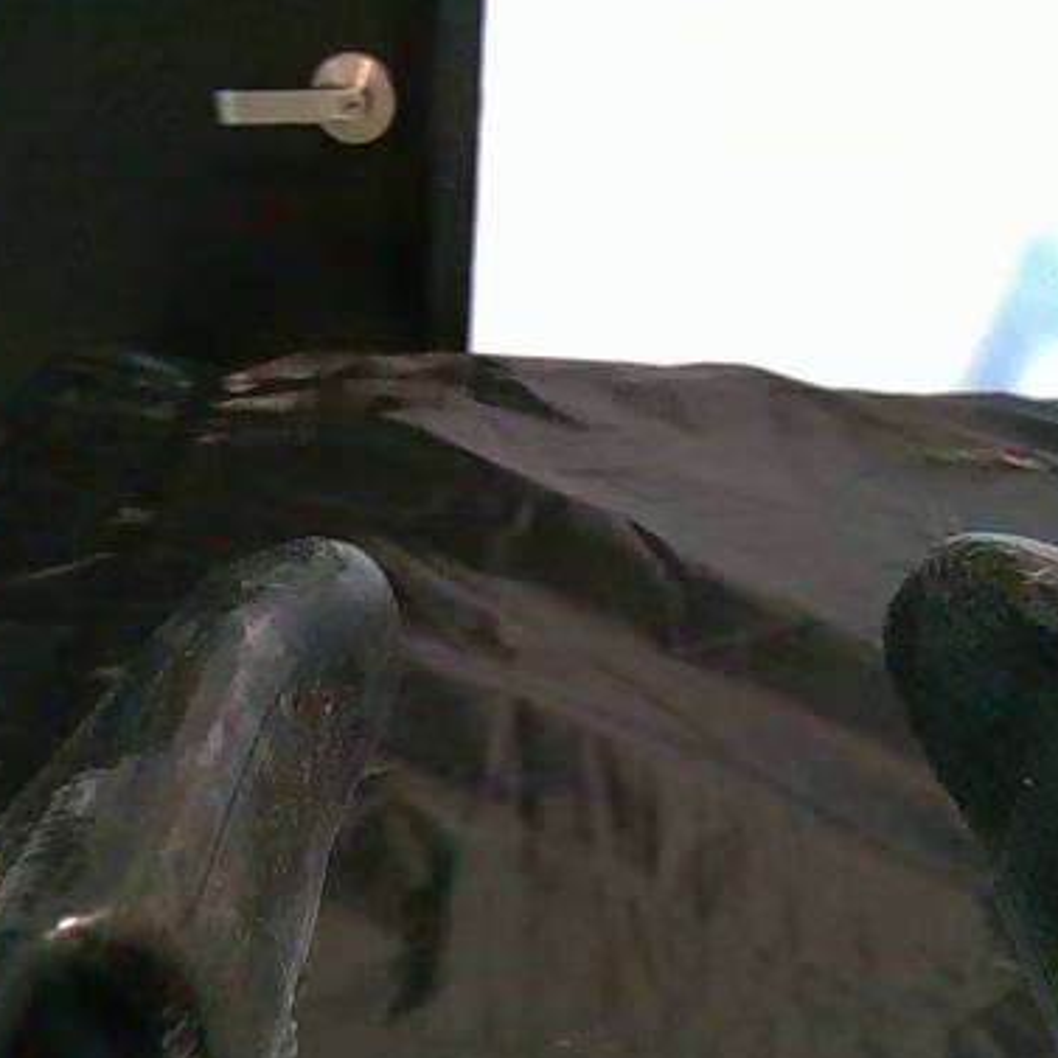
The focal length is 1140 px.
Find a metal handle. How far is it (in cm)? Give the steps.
Pixel: (349, 99)
Endpoints: (214, 99), (394, 99)
Apparent size = 394 - 214 = 180 px
Actual size ≈ 12.0 cm
Depth = focal length × actual size / apparent size = 1140 × 12.0 / 180 = 76.0 cm
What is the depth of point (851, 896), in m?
0.32
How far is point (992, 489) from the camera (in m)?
0.60
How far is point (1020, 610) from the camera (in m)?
0.08
